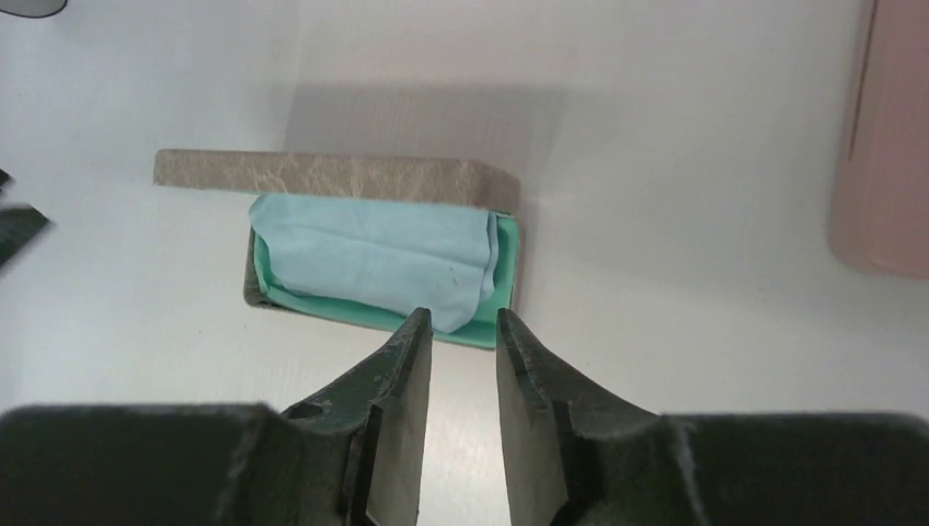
the light blue cloth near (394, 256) along-axis distance ahead of gripper	8.4 cm
fingertips → the pink case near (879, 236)	15.7 cm
TCP lateral offset to the light blue cloth	left: 3.8 cm
